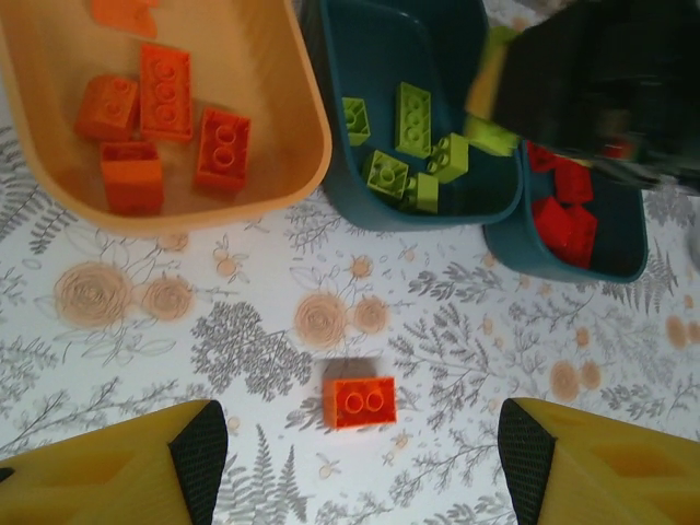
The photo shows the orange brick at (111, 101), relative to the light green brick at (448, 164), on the left.
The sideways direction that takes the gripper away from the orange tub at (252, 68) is right.
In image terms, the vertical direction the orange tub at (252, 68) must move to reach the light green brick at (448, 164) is down.
